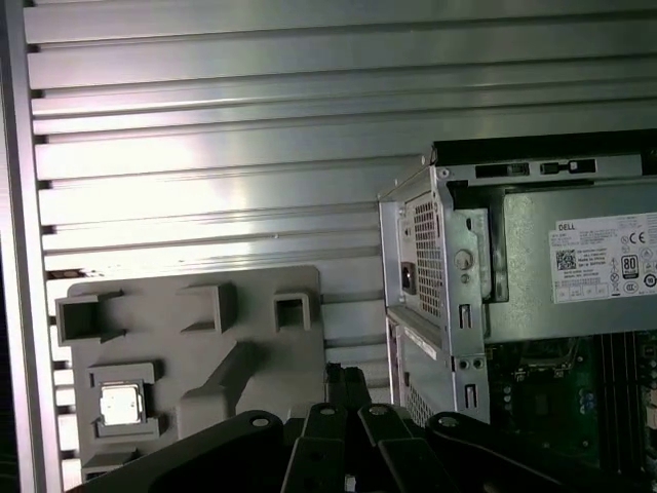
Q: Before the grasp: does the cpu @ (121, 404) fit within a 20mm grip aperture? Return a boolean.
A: false
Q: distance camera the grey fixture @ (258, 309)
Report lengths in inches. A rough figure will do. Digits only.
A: 14
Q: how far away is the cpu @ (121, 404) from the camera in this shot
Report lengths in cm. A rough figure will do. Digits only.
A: 34
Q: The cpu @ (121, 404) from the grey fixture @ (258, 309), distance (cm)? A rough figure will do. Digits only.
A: 14
